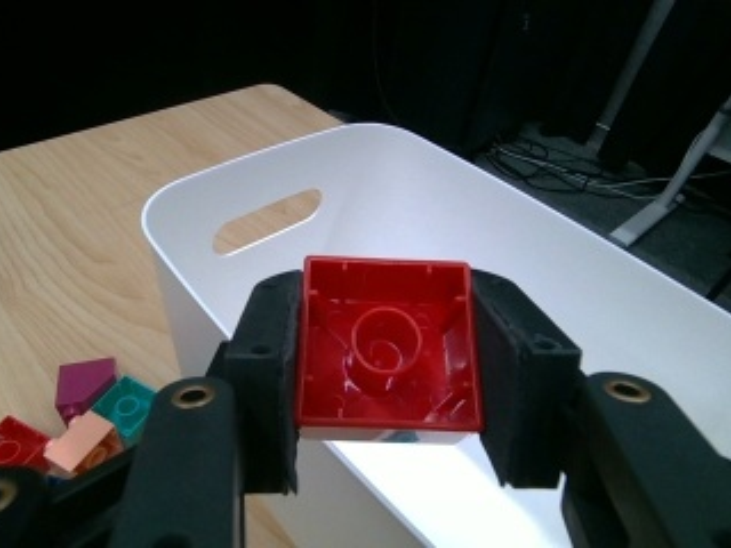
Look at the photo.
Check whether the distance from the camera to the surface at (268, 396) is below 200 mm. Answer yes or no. yes
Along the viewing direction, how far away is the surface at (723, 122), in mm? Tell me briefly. The surface at (723, 122) is at a depth of 1627 mm.
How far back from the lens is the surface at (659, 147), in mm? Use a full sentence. The camera's distance to the surface at (659, 147) comes out to 1992 mm.
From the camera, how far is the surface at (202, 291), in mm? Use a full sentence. From the viewpoint of this photo, the surface at (202, 291) is 291 mm away.
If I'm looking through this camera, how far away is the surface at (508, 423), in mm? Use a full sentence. From the viewpoint of this photo, the surface at (508, 423) is 78 mm away.
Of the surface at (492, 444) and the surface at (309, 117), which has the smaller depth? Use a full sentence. The nearer to the camera, of the surface at (492, 444) and the surface at (309, 117), is the surface at (492, 444).
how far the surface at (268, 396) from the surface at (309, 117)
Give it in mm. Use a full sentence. In the real scene, the surface at (268, 396) and the surface at (309, 117) are separated by 605 mm, point to point.
